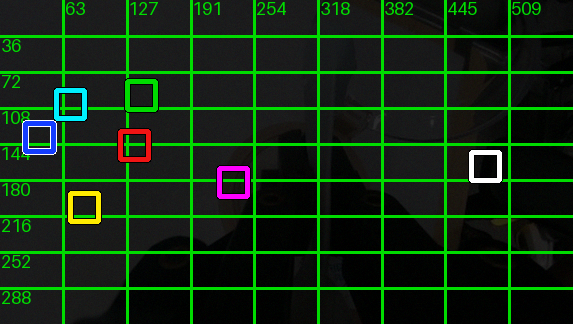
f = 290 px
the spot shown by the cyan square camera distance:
0.23 metres
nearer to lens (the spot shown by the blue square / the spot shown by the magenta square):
the spot shown by the magenta square
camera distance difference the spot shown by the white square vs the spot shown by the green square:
0.11 metres
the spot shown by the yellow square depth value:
0.21 metres
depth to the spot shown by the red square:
0.23 metres
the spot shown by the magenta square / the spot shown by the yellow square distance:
0.14 metres
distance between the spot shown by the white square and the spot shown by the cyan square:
0.43 metres
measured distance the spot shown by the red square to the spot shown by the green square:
0.04 metres
